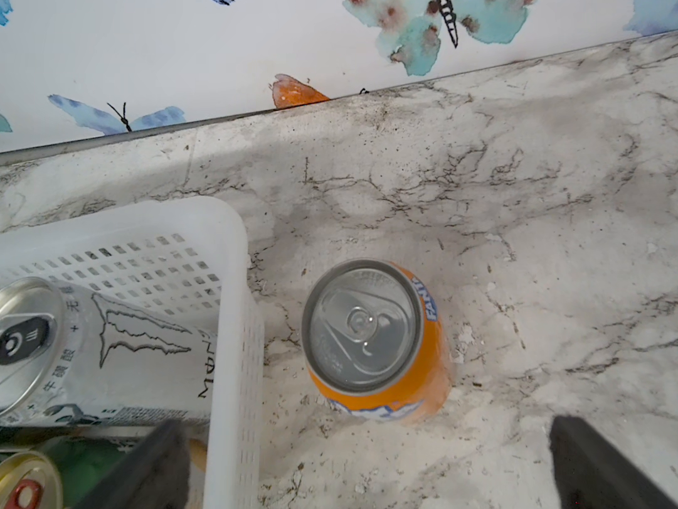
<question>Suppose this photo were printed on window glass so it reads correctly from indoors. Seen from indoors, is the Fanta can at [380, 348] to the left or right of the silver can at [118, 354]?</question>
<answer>right</answer>
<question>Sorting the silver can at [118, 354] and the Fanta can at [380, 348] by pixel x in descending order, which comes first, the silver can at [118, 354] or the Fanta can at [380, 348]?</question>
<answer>the Fanta can</answer>
